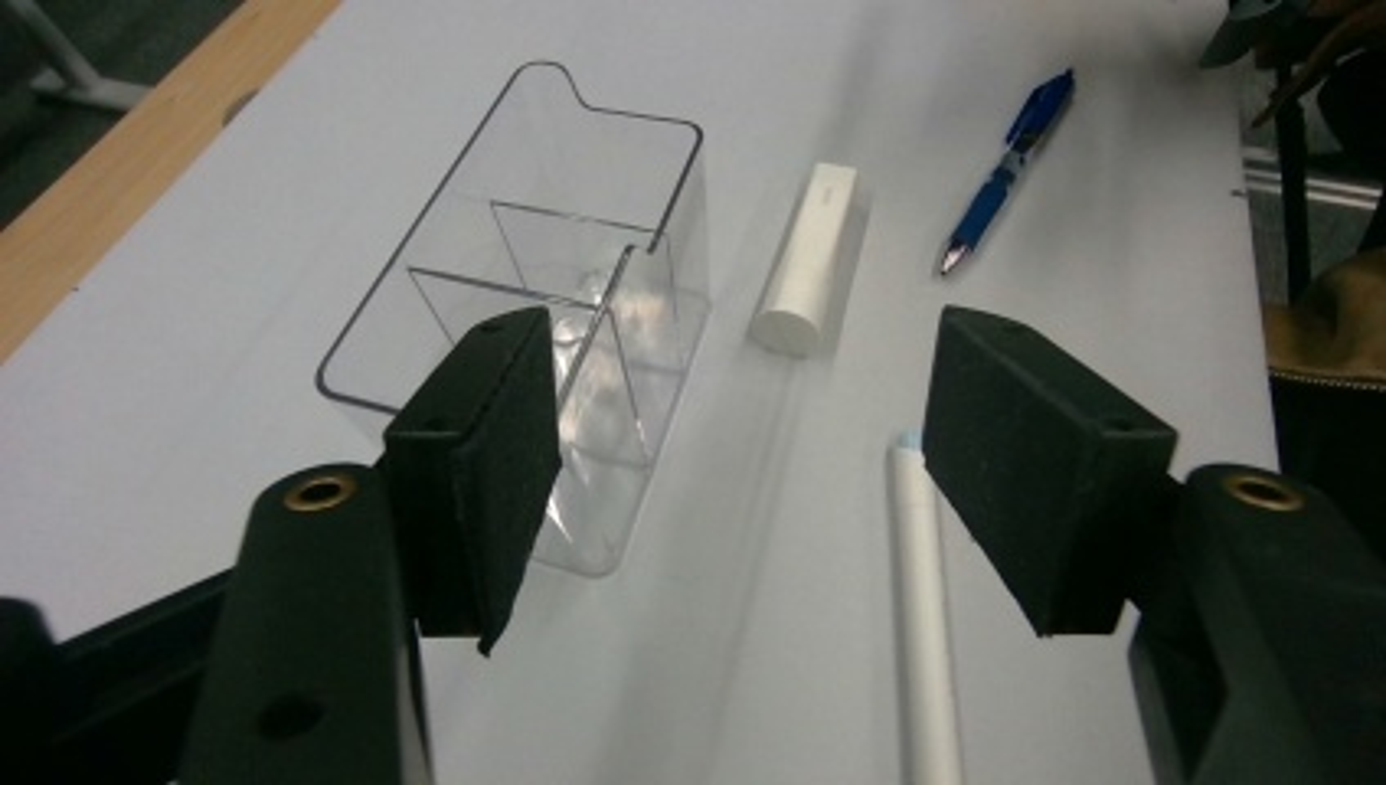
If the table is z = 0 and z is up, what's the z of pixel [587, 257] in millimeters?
37
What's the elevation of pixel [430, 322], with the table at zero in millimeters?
79
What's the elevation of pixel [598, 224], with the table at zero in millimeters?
43
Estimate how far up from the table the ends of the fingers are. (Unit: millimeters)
142
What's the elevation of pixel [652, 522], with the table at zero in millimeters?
0
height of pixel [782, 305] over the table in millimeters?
25
